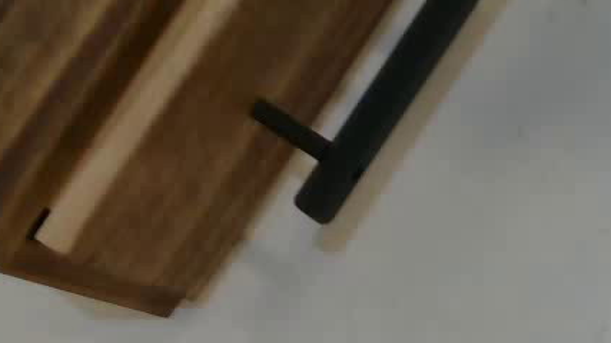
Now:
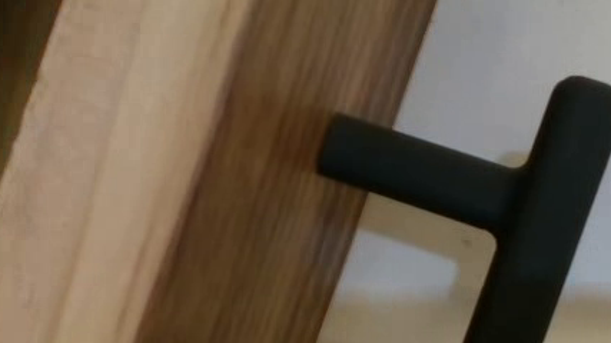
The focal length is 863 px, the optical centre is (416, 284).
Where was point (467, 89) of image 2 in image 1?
out of view
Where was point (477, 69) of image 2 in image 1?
out of view
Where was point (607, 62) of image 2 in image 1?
out of view
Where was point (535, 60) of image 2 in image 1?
out of view
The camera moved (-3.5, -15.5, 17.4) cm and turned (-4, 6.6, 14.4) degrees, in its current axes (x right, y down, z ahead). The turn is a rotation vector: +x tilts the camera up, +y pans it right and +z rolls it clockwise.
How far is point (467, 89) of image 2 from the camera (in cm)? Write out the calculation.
Match in image 1: out of view, so can't triangulate
Depth by eye ≈ 24.3 cm
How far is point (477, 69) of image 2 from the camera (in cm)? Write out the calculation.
Match in image 1: out of view, so can't triangulate
Depth by eye ≈ 24.2 cm
